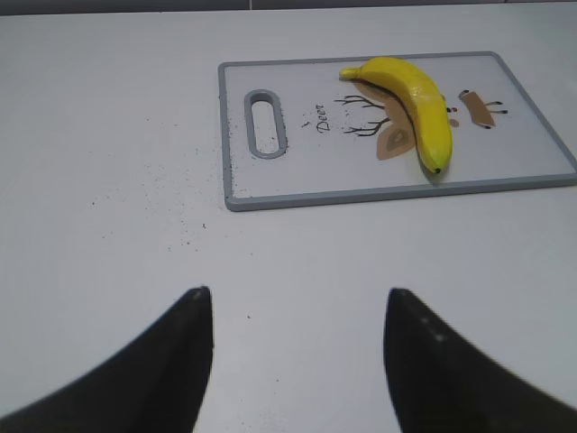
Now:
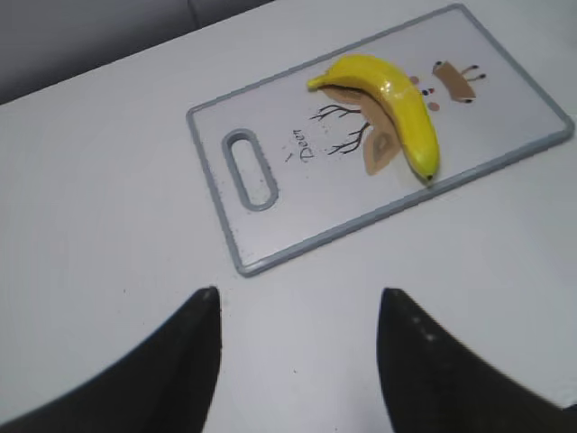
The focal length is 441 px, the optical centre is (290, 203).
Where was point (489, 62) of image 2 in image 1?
[513, 104]
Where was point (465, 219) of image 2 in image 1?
[461, 220]
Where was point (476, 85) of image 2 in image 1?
[497, 117]
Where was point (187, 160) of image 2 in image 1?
[206, 101]
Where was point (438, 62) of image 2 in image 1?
[466, 90]
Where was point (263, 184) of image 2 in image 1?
[274, 141]
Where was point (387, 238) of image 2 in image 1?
[381, 216]
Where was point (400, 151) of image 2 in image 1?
[413, 147]
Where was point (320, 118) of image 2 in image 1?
[344, 103]
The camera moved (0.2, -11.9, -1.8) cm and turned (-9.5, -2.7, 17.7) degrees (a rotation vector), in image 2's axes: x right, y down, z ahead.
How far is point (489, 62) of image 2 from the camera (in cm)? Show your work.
Match in image 1: (513, 104)
Lens distortion: small
Corrected for the turn = (513, 104) rotated by (9.5, 2.7, -17.7) degrees = (499, -53)
Shift in y = -53 - 62 = -115 px
Pixels from centre = -53 - 203 = -256 px
Depth = (focal length × move down - pixels from centre × move ahead) / shift = (441 × (-11.9) - (-256) × (-1.8)) / (-115) = (-5247.9 - 460.8) / (-115) = -5708.7 / (-115) = 49.6 cm
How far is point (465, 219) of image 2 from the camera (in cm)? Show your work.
Match in image 1: (461, 220)
Lens distortion: small
Corrected for the turn = (461, 220) rotated by (9.5, 2.7, -17.7) degrees = (474, 89)
Shift in y = 89 - 219 = -130 px
Pixels from centre = 89 - 203 = -114 px
Depth = (focal length × move down - pixels from centre × move ahead) / shift = (441 × (-11.9) - (-114) × (-1.8)) / (-130) = (-5247.9 - 205.2) / (-130) = -5453.1 / (-130) = 41.9 cm
